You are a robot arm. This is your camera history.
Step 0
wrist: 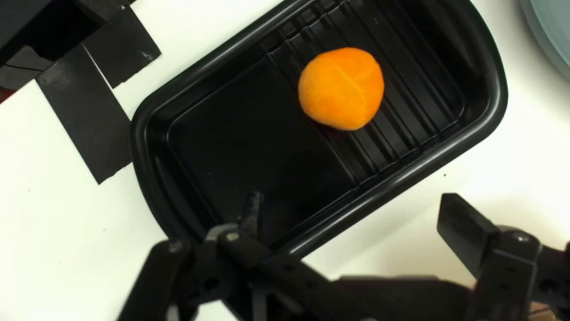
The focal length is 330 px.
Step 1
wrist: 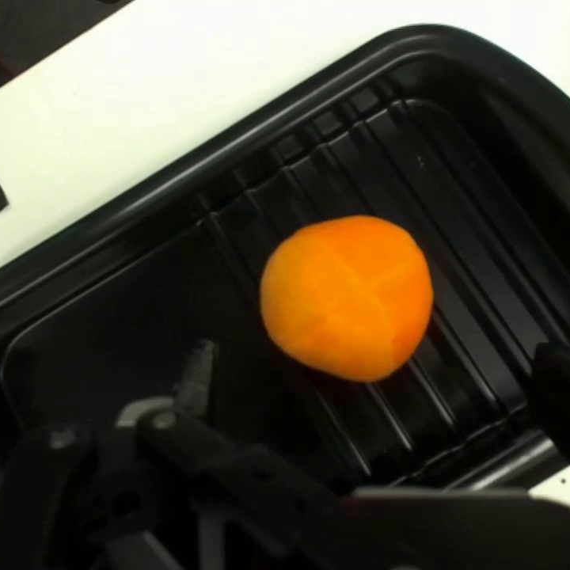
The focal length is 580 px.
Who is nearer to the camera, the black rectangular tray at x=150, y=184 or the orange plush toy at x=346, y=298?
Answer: orange plush toy
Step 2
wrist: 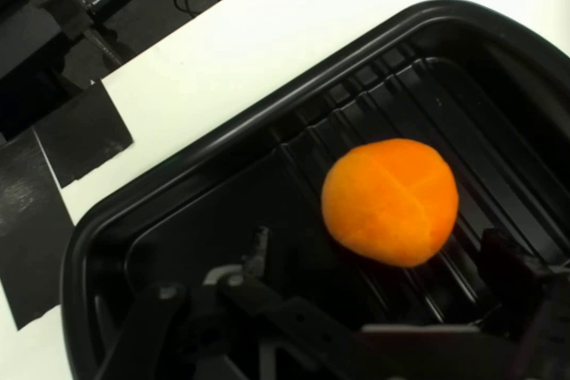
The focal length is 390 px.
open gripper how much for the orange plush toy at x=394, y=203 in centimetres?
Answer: 5.6
